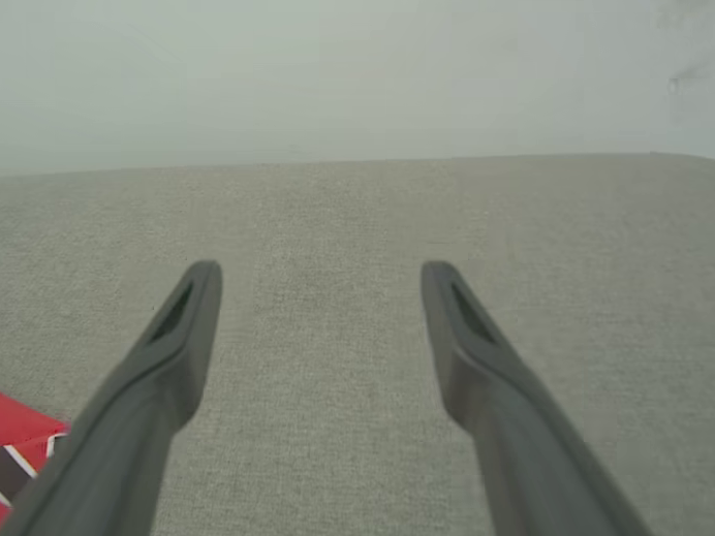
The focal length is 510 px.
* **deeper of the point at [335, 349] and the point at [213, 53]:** point at [213, 53]
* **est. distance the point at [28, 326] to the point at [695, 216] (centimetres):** 47.9
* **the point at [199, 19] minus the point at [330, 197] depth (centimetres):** 13.7
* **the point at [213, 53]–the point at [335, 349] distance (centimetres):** 46.1
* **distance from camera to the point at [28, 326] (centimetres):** 31.5
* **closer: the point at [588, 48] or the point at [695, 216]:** point at [695, 216]
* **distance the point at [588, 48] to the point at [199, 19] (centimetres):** 44.9
